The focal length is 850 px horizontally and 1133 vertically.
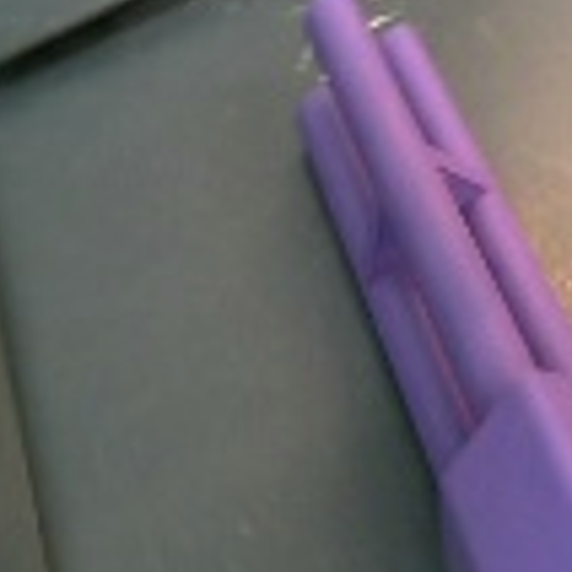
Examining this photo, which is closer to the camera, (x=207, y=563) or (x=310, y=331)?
(x=207, y=563)

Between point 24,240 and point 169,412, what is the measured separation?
67 mm

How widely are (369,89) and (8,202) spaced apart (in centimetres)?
12.0

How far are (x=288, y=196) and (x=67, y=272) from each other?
6.5 cm

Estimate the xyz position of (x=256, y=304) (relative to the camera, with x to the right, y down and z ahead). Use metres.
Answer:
(-0.008, 0.004, 0.241)

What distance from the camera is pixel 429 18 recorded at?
279mm

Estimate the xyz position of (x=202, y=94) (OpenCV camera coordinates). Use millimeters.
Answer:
(-26, -47, 279)

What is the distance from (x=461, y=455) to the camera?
167 mm

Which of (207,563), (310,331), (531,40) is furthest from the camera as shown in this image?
(531,40)

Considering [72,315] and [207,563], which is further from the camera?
[72,315]

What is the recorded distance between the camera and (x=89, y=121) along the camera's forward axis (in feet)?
0.921

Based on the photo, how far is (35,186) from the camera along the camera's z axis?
272 millimetres

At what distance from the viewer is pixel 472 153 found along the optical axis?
8.76 inches

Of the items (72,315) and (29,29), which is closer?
(72,315)

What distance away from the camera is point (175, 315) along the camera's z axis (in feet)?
0.799

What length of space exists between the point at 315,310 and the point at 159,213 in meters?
0.055

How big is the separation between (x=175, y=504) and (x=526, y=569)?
97mm

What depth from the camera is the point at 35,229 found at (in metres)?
0.264

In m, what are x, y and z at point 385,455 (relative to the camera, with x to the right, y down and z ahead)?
(0.025, 0.032, 0.215)

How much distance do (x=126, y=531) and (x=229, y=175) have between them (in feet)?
0.280

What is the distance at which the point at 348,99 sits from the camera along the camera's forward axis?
0.710 feet

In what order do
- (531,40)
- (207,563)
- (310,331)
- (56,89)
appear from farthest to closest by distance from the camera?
(56,89) > (531,40) > (310,331) > (207,563)

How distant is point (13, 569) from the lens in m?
0.205
